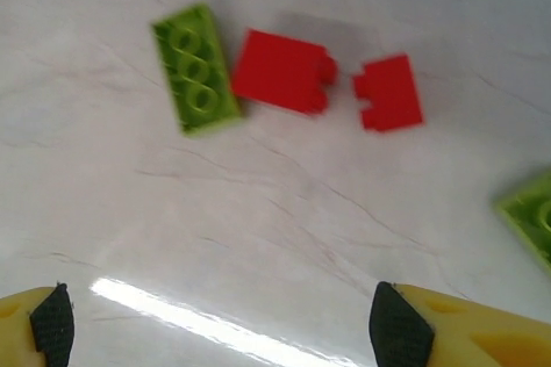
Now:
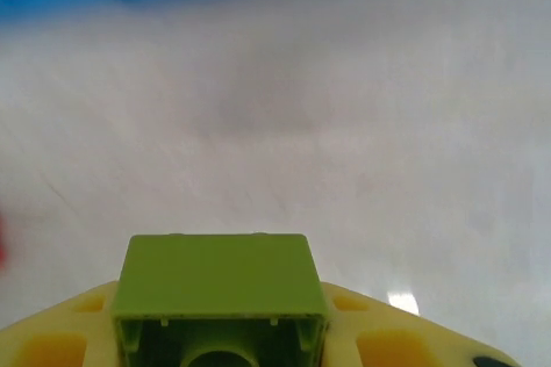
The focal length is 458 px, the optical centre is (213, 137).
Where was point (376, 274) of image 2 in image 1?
out of view
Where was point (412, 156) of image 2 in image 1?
out of view
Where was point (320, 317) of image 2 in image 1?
on the gripper
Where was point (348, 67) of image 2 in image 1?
out of view
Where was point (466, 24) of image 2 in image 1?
out of view
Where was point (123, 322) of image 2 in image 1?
on the gripper
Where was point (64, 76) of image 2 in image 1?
out of view
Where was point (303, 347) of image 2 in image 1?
on the gripper
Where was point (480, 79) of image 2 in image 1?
out of view
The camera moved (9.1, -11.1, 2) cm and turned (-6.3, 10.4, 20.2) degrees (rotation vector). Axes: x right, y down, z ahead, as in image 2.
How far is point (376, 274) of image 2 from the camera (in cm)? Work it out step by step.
Match in image 1: out of view, so can't triangulate
Estimated depth ≈ 19.6 cm
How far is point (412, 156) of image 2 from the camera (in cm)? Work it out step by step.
Match in image 1: out of view, so can't triangulate
Estimated depth ≈ 18.8 cm
